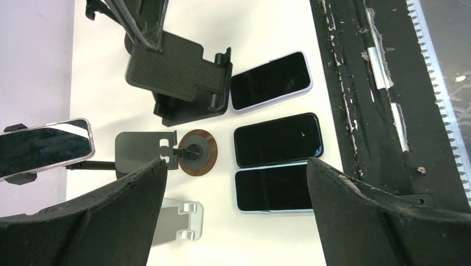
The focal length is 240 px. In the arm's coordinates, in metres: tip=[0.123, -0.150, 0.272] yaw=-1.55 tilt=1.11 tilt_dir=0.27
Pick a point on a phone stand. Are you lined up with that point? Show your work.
Phone stand: at (187, 80)
Going straight down, the gripper lands at: (312, 170)
Offset right in the image ≈ -0.083 m
Offset up in the image ≈ 0.090 m
Image right, in the arm's axes = (cos(yaw), sin(yaw)) = (cos(-1.55), sin(-1.55)) = (0.021, -1.000)
Image up, in the arm's axes = (-sin(yaw), cos(yaw)) = (1.000, 0.021)
Move = offset right × image right + offset up × image up = -0.083 × (0.021, -1.000) + 0.090 × (1.000, 0.021) = (0.088, 0.085) m
Target = tip + move = (0.123, -0.150) + (0.088, 0.085) = (0.211, -0.065) m
Distance to move = √(0.088² + 0.085²) = 0.122 m
Lined up (within 0.02 m)? 0.122 ≥ 0.02, so no
